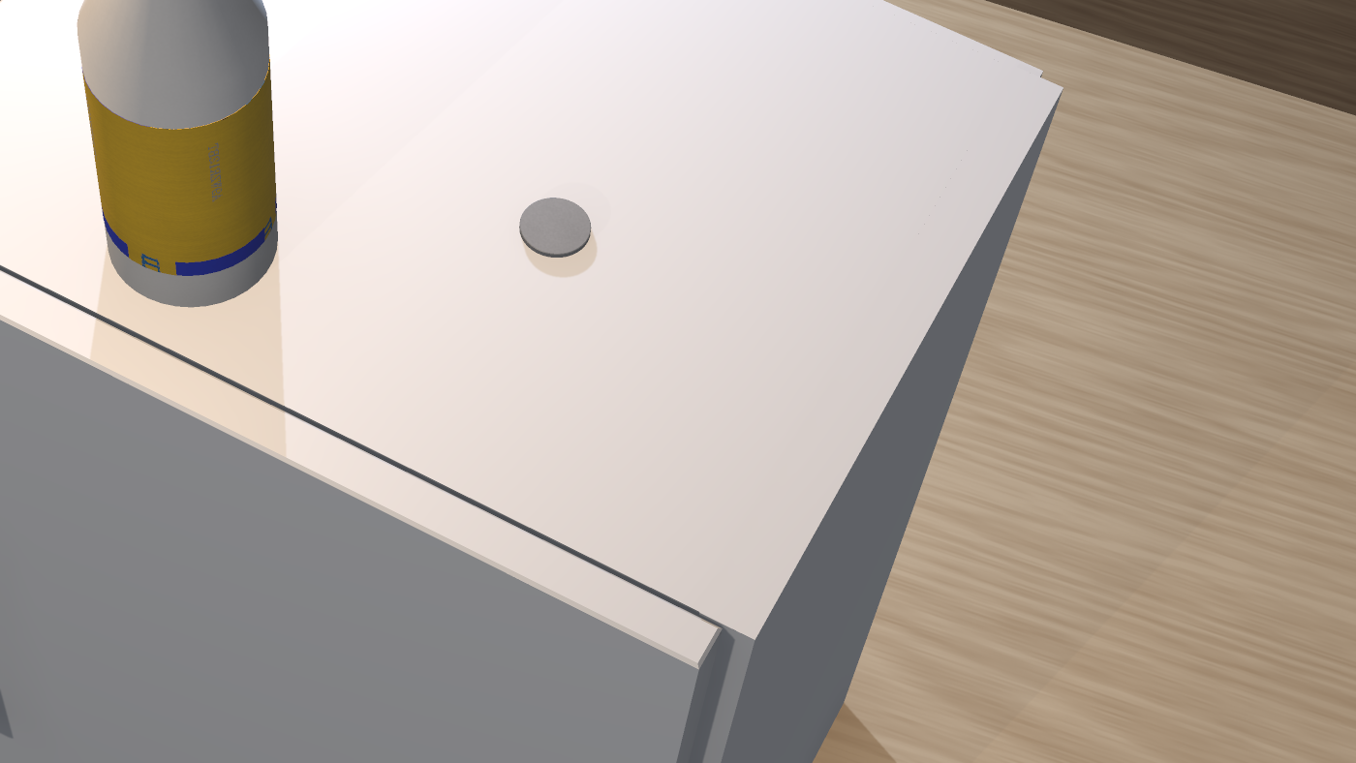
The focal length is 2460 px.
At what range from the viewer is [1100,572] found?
1181mm

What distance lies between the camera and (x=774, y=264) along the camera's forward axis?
72.3 centimetres

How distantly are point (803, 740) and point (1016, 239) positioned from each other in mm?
391

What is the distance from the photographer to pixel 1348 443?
1239mm

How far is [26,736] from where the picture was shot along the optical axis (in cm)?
93.4

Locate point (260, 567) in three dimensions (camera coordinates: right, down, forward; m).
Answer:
(-0.123, 0.055, 0.726)

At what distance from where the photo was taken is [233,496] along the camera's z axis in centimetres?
69.9

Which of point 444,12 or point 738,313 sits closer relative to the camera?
point 738,313

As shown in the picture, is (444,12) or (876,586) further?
(876,586)

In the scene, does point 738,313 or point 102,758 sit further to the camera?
point 102,758

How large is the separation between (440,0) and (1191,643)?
56.3cm

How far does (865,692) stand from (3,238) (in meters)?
0.545

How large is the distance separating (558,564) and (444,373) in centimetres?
6.8

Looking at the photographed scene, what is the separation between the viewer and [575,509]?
0.669 metres

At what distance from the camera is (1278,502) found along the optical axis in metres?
1.215

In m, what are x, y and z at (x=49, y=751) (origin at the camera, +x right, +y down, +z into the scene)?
(-0.238, 0.141, 0.935)

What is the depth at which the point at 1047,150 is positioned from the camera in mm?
1326
